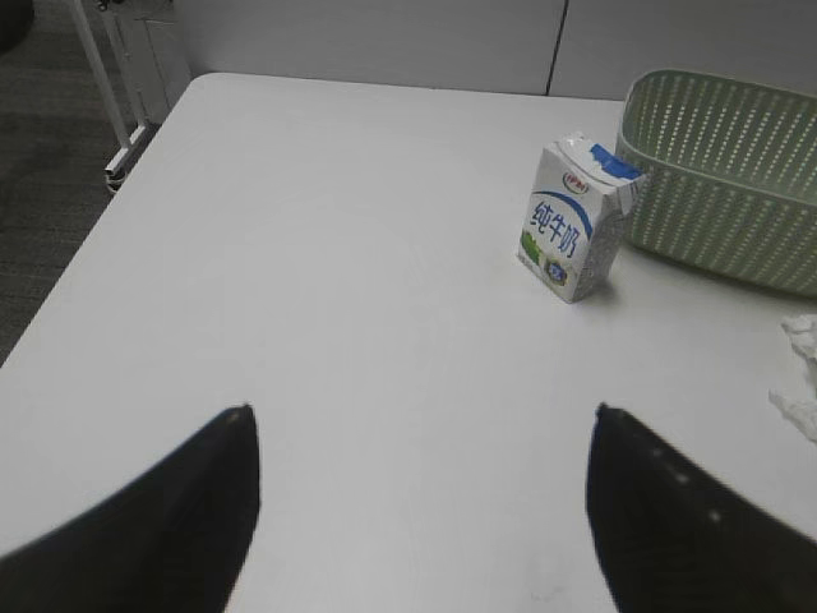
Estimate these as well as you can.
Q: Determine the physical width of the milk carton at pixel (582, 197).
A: 71 millimeters or so.
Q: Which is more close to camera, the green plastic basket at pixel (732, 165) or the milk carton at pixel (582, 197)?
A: The milk carton sits closer.
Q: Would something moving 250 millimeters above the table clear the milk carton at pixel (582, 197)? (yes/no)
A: yes
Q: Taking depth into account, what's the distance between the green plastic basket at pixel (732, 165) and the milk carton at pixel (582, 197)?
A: They're about 245 millimeters apart.
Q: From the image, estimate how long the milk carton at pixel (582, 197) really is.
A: I make the milk carton at pixel (582, 197) about 111 millimeters.
